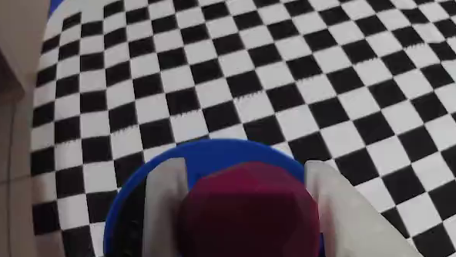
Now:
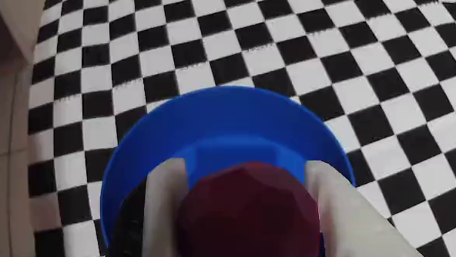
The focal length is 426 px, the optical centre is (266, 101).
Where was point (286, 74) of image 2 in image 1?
[276, 121]
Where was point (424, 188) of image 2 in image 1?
[409, 226]
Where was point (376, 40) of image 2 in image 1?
[362, 85]
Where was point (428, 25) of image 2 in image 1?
[414, 67]
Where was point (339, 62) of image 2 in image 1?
[326, 107]
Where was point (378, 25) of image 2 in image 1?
[365, 70]
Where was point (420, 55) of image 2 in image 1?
[405, 98]
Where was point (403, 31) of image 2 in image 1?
[389, 74]
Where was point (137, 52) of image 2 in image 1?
[133, 99]
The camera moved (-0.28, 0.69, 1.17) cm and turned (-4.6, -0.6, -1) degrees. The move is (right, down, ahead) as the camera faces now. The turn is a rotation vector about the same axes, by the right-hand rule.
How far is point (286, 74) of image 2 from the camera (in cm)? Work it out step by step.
Same point in image 1: (276, 121)
Lens distortion: small
Corrected for the turn = (276, 121) rotated by (4.6, 0.6, 1) degrees = (280, 87)
Shift in y = 87 - 74 = 13 px
Pixels from centre = 87 - 101 = -14 px
Depth = (focal length · move down - pixels from centre · move ahead) / shift = (426 · 0.69 - (-14) · 1.17) / 13 = (293.94 - (-16.38)) / 13 = 310.32 / 13 = 23.9 cm
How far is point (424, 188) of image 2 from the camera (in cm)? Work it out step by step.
Same point in image 1: (409, 226)
Lens distortion: too large to triangulate
Depth ≈ 19.3 cm
